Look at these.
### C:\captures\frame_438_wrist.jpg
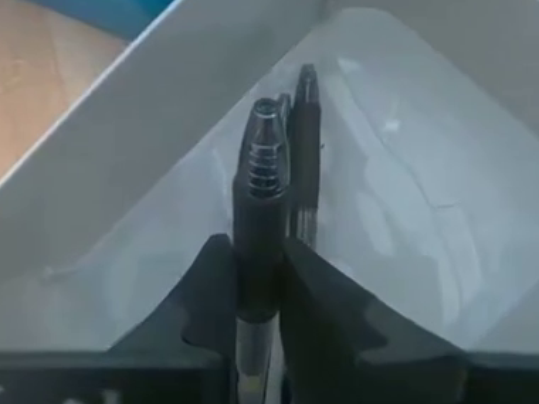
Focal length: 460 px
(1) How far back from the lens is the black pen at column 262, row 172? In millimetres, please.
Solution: 83 millimetres
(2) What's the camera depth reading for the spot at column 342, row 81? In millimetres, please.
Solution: 184 millimetres
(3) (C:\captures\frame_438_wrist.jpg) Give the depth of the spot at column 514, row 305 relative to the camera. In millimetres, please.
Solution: 176 millimetres
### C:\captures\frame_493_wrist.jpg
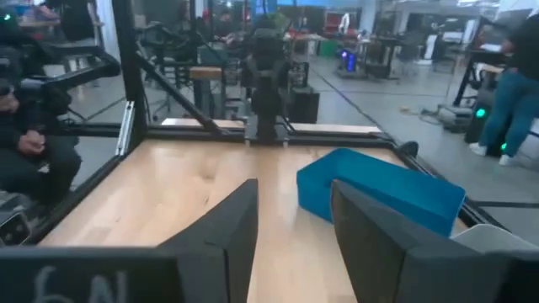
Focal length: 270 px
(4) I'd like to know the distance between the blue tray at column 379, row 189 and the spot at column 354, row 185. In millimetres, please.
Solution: 53 millimetres
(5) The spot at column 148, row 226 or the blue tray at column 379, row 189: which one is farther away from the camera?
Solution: The blue tray at column 379, row 189
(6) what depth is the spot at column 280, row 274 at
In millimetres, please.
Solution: 379 millimetres
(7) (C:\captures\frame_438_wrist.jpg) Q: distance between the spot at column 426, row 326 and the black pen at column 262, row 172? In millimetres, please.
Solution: 123 millimetres
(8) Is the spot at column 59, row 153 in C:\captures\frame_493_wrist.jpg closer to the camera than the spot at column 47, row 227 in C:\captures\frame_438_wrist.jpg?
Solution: No
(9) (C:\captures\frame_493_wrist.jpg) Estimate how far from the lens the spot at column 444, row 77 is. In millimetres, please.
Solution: 4548 millimetres
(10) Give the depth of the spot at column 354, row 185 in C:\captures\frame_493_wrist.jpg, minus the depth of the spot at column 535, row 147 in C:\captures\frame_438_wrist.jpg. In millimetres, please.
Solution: 416 millimetres
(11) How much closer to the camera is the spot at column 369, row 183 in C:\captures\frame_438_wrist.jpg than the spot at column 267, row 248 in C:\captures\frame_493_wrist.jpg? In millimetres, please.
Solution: 241 millimetres
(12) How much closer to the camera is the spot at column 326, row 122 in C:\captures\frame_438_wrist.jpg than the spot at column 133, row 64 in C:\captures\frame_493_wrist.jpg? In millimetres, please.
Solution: 515 millimetres
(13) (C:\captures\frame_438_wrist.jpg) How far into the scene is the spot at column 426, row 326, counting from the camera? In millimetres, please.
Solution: 179 millimetres
